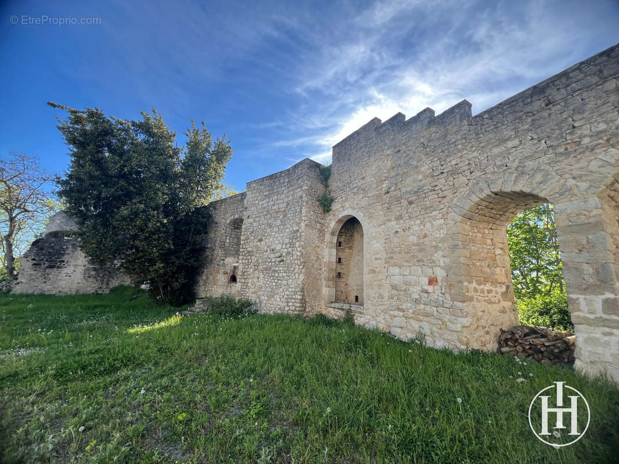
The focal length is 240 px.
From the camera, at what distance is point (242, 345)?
473cm

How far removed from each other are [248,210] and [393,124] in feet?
20.3

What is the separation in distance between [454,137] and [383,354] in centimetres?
470

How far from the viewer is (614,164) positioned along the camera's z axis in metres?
3.28

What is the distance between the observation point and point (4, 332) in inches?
227

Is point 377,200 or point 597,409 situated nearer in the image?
point 597,409

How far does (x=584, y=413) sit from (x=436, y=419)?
1.47 m

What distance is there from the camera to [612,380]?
2.97 metres

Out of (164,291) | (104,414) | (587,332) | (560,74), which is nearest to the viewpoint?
(104,414)

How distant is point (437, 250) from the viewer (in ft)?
16.6

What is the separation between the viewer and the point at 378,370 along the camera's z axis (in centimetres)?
360

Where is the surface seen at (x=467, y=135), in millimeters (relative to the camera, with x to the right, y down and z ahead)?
(3291, -2011, 4930)

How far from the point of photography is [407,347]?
470 centimetres

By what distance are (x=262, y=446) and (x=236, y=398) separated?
3.12 feet

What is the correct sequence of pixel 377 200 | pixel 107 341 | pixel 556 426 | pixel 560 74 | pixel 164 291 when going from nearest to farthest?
pixel 556 426, pixel 560 74, pixel 107 341, pixel 377 200, pixel 164 291

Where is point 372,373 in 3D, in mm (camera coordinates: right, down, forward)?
(919, 2063, 3459)

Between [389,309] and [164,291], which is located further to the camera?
[164,291]

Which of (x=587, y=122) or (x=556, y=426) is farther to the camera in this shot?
(x=587, y=122)

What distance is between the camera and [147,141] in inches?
389

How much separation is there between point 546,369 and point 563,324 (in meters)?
4.41

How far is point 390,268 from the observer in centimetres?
599

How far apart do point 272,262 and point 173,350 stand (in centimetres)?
431

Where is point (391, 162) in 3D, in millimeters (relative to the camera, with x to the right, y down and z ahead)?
(2244, -1911, 6473)
